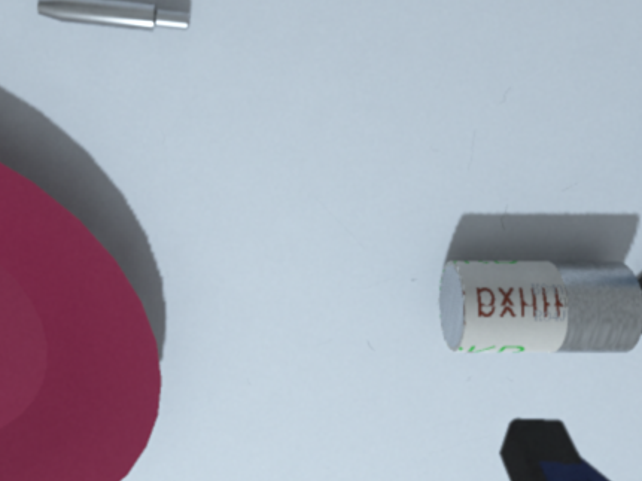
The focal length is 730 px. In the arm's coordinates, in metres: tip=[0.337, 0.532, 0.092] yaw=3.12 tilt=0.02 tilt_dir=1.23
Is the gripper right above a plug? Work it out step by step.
Plug: at (110, 12)
Going straight down, the gripper lands at: (221, 79)
Gap right in the image ≈ -0.035 m
Gap up in the image ≈ 0.023 m
Image right, in the arm's axes = (cos(yaw), sin(yaw)) = (cos(3.12), sin(3.12)) = (-1.000, 0.022)
Image up, in the arm's axes = (-sin(yaw), cos(yaw)) = (-0.022, -1.000)
Move = gap right × image right + gap up × image up = -0.035 × (-1.000, 0.022) + 0.023 × (-0.022, -1.000) = (0.034, -0.024) m
Goal = tip + move = (0.337, 0.532) + (0.034, -0.024) = (0.371, 0.508) m
Distance to move = √(0.034² + (-0.024)²) = 0.042 m
Lined up (within 0.02 m)? 0.042 ≥ 0.02, so no
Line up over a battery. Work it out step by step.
Battery: at (539, 307)
Going straight down, the gripper lands at: (221, 79)
Gap right in the image ≈ 0.111 m
Gap up in the image ≈ -0.067 m
Image right, in the arm's axes = (cos(yaw), sin(yaw)) = (cos(3.12), sin(3.12)) = (-1.000, 0.022)
Image up, in the arm's axes = (-sin(yaw), cos(yaw)) = (-0.022, -1.000)
Move = gap right × image right + gap up × image up = 0.111 × (-1.000, 0.022) + (-0.067) × (-0.022, -1.000) = (-0.110, 0.069) m
Goal = tip + move = (0.337, 0.532) + (-0.110, 0.069) = (0.227, 0.601) m
Distance to move = √((-0.110)² + 0.069²) = 0.130 m
Lined up before the move (within 0.02 m)? 0.130 ≥ 0.02, so no
